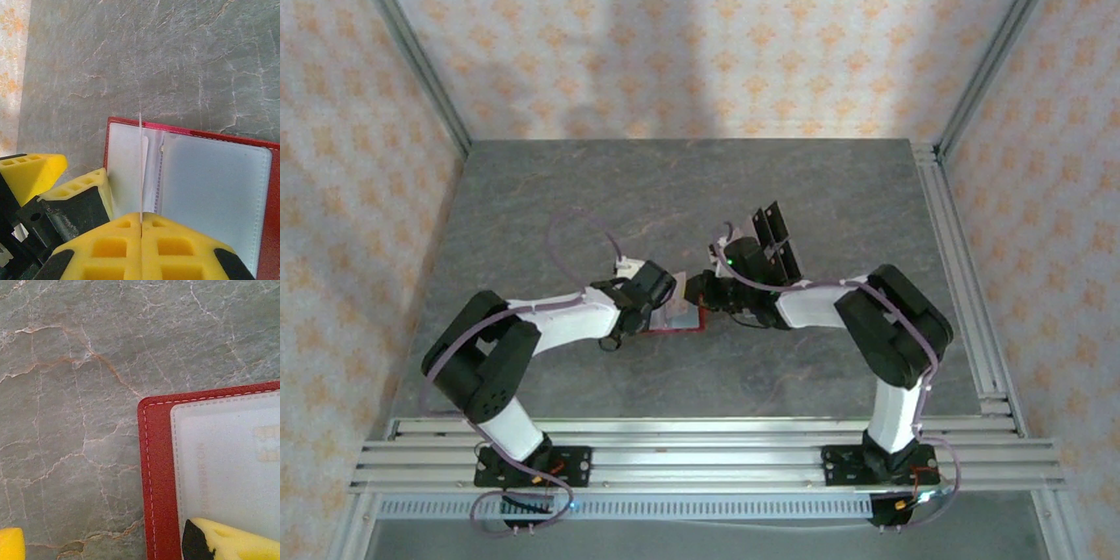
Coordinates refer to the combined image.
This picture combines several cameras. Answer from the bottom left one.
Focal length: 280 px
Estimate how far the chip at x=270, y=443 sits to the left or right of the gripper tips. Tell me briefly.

Estimate: 5.4 cm right.

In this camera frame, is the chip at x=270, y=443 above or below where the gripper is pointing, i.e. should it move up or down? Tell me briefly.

I'd say up.

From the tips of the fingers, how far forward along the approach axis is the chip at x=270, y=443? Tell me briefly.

That'd be 1.1 cm.

